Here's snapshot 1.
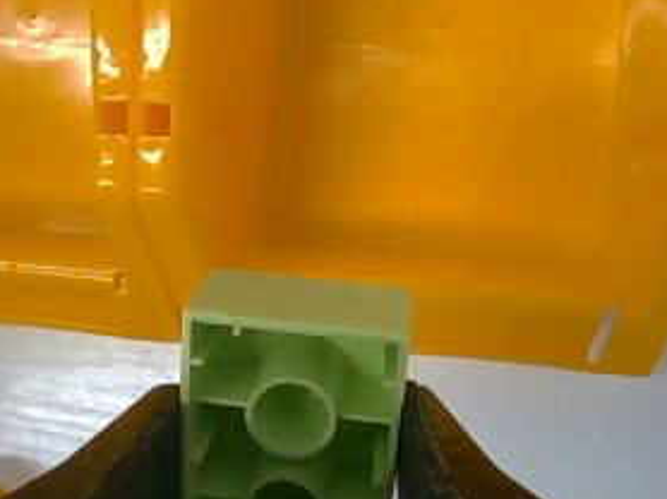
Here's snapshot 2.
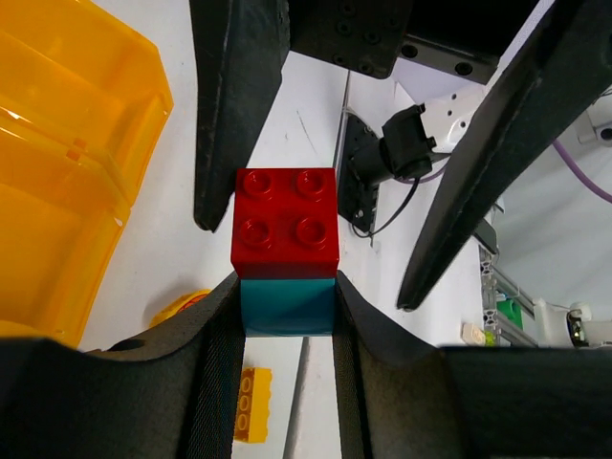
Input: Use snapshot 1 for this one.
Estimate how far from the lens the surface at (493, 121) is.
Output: Around 10.3 in.
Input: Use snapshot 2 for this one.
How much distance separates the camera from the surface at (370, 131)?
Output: Around 25.6 in.
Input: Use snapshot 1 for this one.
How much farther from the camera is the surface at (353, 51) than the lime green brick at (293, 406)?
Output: Around 5.1 in.
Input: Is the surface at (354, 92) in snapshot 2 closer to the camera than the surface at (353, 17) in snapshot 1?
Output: No.
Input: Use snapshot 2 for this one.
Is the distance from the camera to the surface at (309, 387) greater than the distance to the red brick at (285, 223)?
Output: Yes.
